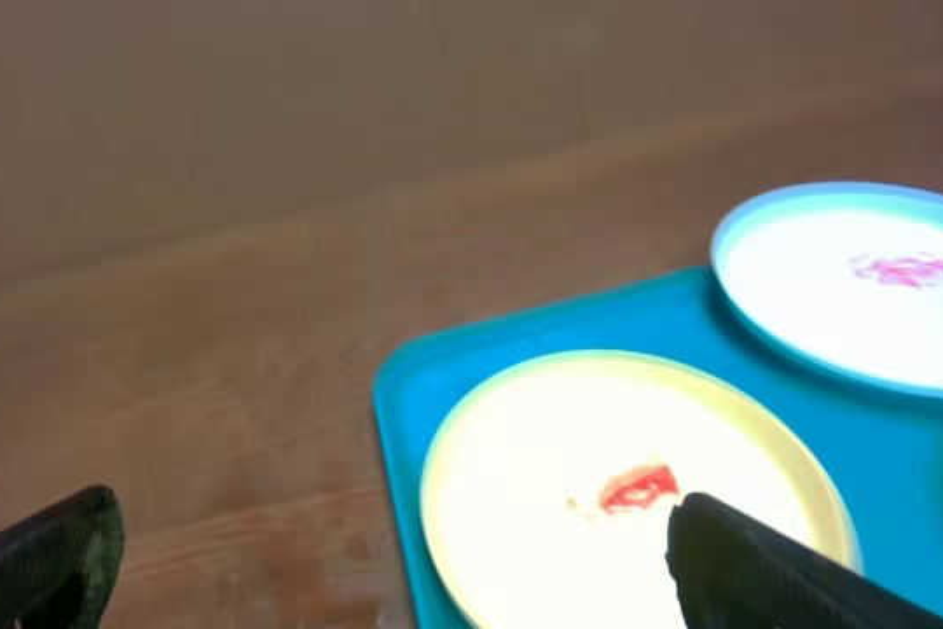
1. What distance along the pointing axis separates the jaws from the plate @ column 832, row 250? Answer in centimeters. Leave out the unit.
29.5
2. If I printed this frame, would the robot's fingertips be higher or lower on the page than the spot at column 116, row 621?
Higher
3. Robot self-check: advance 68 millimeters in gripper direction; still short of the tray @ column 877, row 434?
Yes
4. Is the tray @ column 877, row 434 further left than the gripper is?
No
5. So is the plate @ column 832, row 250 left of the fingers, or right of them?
right
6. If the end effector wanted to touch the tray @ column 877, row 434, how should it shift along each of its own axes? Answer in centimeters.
right by 24.9, down by 11.1 and forward by 16.4
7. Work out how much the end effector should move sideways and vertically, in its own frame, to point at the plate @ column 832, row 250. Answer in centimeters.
right by 29.7 and down by 5.7
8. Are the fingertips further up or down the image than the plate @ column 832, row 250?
Down
